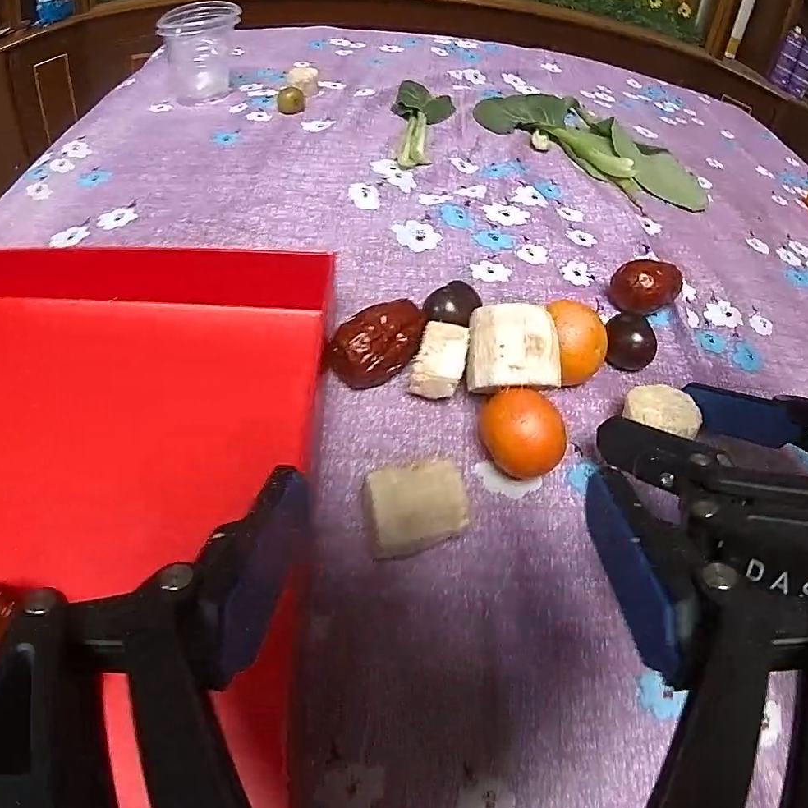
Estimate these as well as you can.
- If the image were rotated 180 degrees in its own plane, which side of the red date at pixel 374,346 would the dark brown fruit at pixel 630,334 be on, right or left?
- left
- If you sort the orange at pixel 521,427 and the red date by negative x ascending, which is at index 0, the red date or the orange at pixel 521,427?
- the orange
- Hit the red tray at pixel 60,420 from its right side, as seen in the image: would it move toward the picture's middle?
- no
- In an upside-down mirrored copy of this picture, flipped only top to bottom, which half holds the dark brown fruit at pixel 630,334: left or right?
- right
